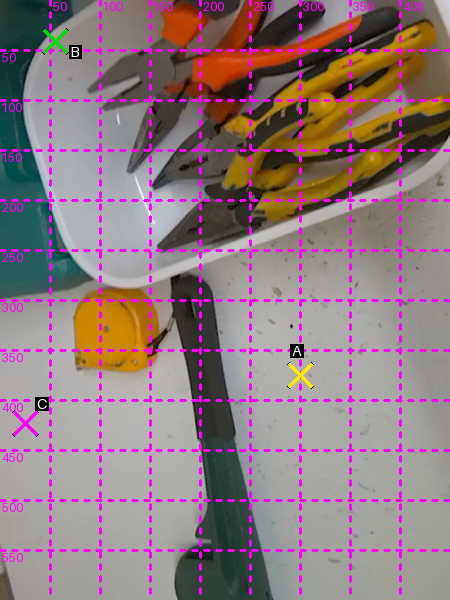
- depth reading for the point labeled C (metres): 0.491
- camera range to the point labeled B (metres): 0.306
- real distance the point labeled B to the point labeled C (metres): 0.315
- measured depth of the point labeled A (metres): 0.346
